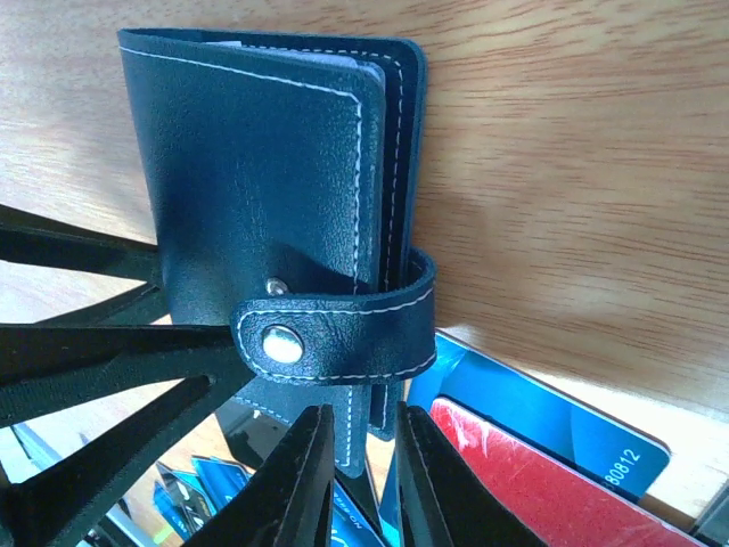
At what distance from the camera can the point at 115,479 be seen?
102mm

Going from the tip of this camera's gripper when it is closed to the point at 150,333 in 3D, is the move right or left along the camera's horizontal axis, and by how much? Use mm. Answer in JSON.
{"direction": "left", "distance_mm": 48}

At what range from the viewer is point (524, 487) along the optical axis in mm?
107

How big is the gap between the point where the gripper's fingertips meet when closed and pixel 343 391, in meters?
0.012

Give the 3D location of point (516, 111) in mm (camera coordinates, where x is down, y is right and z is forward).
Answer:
(-27, 26, 75)

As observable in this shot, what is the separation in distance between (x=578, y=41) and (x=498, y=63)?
12mm

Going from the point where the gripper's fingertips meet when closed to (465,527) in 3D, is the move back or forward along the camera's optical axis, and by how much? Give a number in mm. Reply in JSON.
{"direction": "back", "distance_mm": 43}

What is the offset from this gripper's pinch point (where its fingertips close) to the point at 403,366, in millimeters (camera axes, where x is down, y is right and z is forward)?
(-15, 8, -8)

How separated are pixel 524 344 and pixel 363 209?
4.4 cm

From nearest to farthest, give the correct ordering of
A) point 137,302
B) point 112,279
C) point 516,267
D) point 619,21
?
point 619,21 < point 516,267 < point 137,302 < point 112,279

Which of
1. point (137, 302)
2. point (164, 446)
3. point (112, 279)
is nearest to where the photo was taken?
point (164, 446)

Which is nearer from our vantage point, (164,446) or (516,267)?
(516,267)

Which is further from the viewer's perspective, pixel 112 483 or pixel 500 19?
pixel 112 483

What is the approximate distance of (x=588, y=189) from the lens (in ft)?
0.241

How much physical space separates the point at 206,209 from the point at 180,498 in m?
0.252

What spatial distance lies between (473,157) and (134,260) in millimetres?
106

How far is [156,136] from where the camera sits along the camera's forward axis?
10.7 centimetres

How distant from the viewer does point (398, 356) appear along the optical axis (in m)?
0.086

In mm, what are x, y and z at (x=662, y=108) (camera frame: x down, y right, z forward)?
(-23, 43, 63)

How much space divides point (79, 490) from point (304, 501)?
0.220 ft

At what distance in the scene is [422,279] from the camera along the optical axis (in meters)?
0.084

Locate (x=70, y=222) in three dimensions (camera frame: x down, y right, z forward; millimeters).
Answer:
(-22, -134, 204)

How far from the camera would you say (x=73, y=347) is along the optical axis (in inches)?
3.37

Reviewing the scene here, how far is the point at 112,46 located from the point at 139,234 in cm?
6.6

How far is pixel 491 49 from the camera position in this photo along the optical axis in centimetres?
7.3

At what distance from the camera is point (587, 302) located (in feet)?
0.267

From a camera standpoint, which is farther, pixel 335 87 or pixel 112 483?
pixel 112 483
